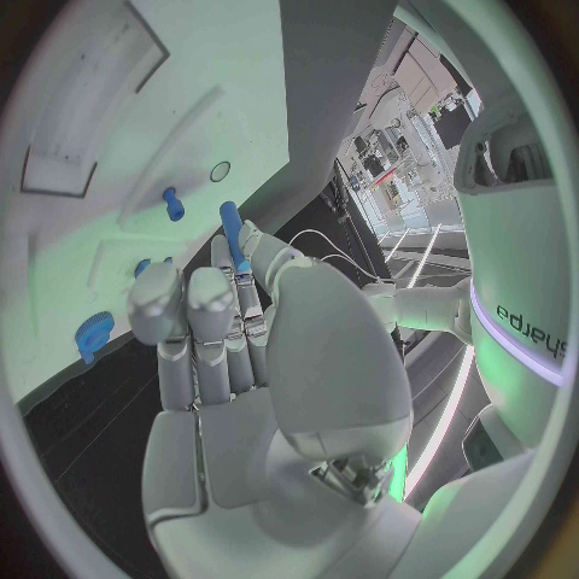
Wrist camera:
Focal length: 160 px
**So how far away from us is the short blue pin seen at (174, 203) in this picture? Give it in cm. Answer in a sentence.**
The short blue pin seen at (174, 203) has a depth from the camera of 10.1 cm.

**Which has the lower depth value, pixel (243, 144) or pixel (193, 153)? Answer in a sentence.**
For pixel (243, 144) versus pixel (193, 153), closer to the camera is pixel (193, 153).

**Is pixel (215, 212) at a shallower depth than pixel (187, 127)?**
no

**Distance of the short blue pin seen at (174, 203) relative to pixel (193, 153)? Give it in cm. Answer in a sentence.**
Measured point to point, pixel (193, 153) and the short blue pin seen at (174, 203) are 3.3 cm apart.

